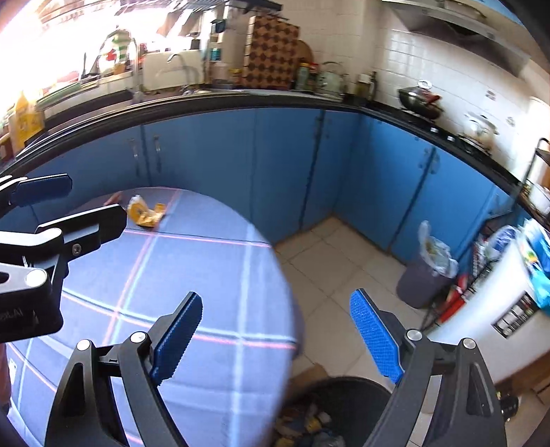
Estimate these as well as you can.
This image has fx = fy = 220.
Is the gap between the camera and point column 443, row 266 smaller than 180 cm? yes
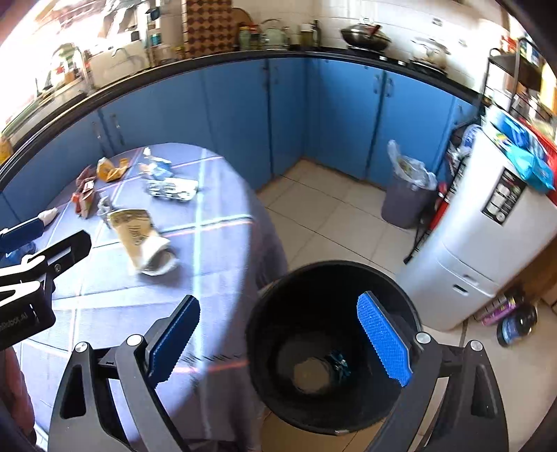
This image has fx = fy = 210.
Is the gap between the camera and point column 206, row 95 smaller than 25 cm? no
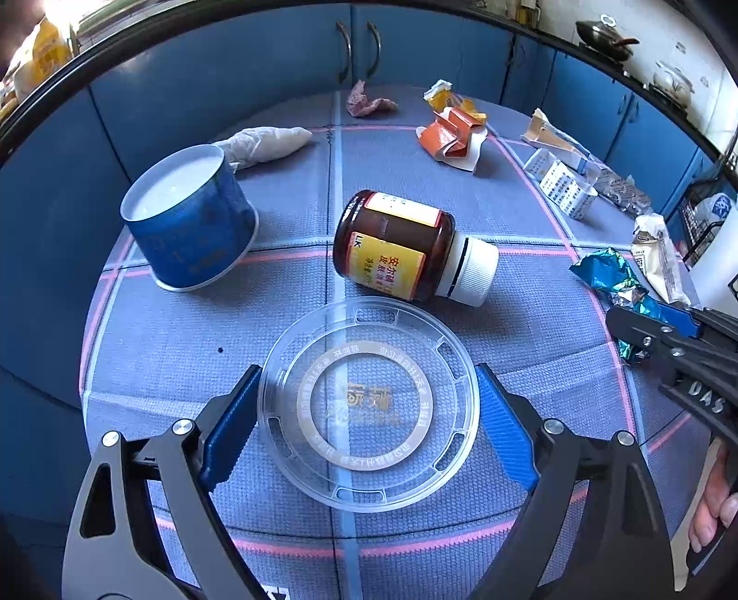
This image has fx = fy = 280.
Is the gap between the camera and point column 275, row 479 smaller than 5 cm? no
